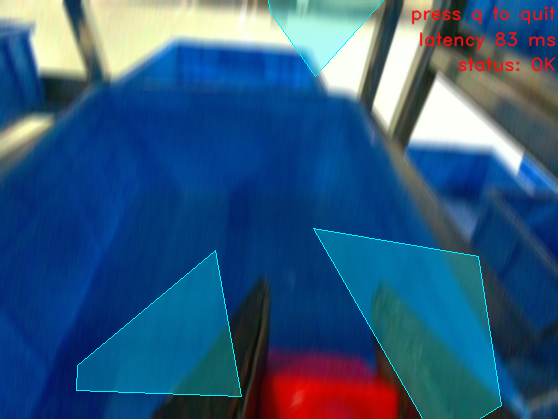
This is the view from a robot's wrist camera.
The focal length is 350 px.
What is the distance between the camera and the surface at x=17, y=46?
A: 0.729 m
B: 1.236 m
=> A
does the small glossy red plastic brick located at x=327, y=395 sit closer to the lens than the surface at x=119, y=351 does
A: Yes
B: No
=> A
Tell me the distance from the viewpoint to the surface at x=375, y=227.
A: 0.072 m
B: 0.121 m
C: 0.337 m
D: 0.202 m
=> C
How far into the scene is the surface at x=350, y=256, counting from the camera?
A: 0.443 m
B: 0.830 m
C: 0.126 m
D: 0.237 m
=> A
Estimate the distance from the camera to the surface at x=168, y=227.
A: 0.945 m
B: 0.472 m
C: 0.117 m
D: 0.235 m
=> B
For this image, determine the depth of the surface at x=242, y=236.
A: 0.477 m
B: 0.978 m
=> A
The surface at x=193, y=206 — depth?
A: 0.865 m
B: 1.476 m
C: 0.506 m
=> C
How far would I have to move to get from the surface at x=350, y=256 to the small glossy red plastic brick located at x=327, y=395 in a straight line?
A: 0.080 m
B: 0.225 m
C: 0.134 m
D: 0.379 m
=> D
